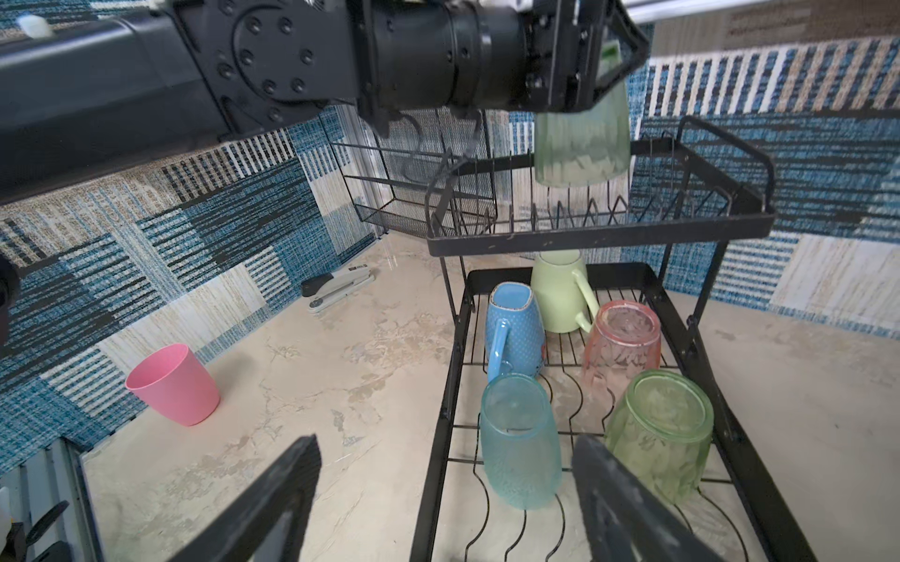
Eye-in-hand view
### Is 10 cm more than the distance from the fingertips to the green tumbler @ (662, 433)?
No

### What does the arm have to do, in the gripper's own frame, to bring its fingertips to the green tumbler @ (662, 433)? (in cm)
It's 18.0 cm right, 13.9 cm down and 12.1 cm forward in the gripper's frame.

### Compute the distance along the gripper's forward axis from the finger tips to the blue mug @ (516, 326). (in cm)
I'd say 25.5 cm.

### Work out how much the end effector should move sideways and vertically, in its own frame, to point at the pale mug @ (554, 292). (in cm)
The in-plane displacement from the gripper axis to the pale mug @ (554, 292) amounts to 15.1 cm right and 12.7 cm down.

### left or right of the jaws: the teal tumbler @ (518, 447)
right

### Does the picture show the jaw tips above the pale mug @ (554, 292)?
No.

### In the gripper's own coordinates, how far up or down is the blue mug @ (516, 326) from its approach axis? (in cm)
The TCP, moving up or down in the end effector's frame to center on the blue mug @ (516, 326), needs to go 13.0 cm down.

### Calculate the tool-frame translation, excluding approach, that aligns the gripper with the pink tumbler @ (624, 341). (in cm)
The sideways and vertical offset from the gripper's axis to the pink tumbler @ (624, 341) is 18.9 cm right and 12.0 cm down.

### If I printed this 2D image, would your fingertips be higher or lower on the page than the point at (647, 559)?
In the 2D image, the fingertips appear higher than the point at (647, 559).

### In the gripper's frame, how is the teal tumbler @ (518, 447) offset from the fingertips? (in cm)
The fingertips will meet the teal tumbler @ (518, 447) after a gripper-frame move of 6.0 cm right, 14.6 cm down and 11.3 cm forward.

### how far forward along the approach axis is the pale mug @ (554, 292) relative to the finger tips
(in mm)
329 mm or so.

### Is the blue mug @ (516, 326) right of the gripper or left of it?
My answer: right.

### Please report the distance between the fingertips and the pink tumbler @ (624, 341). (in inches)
Approximately 12.2 in.

